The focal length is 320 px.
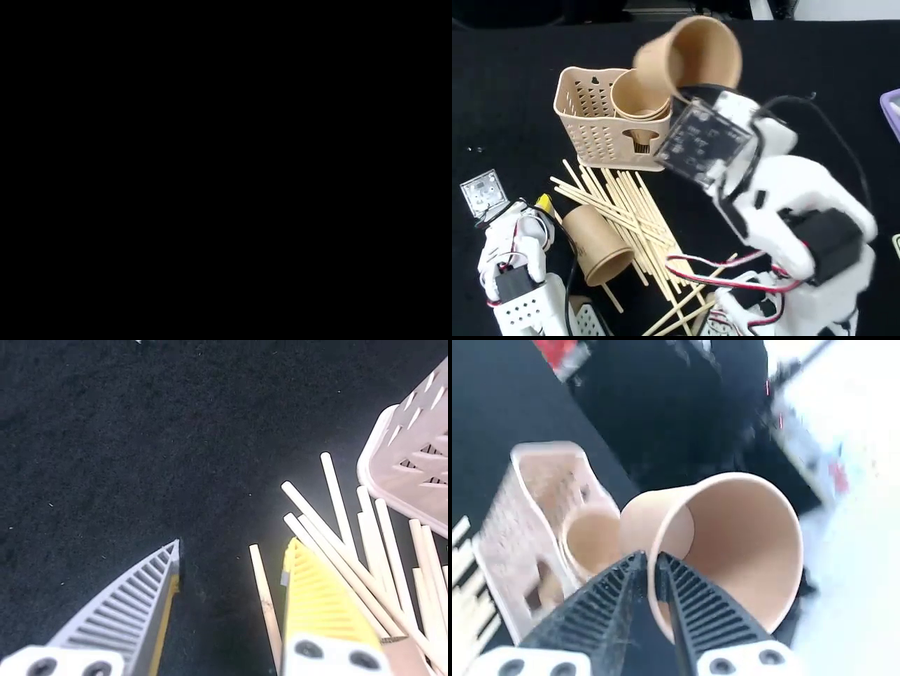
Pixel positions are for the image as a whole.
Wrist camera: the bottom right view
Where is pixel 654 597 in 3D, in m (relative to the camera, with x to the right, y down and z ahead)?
(-0.007, 0.038, 0.128)

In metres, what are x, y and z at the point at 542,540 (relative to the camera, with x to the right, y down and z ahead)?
(-0.118, 0.035, 0.290)

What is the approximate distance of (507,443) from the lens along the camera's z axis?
441 mm

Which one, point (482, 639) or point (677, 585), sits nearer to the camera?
point (677, 585)

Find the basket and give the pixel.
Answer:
(529, 501)

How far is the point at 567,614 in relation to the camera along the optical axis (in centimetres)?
9.3

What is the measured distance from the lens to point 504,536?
0.329 m

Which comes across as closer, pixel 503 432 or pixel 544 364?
pixel 503 432

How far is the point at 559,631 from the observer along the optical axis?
8.7 cm

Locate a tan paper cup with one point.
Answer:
[732, 543]

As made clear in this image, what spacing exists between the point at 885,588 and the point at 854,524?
0.377 m

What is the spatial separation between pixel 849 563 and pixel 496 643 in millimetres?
1142

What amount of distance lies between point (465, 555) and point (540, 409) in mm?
269

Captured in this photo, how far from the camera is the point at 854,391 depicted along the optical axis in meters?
1.639

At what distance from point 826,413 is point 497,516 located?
1.779m

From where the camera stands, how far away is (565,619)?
0.299ft

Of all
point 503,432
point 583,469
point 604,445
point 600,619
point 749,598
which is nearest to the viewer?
point 600,619

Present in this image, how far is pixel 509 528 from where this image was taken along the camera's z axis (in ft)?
1.050

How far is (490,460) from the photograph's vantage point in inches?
16.19
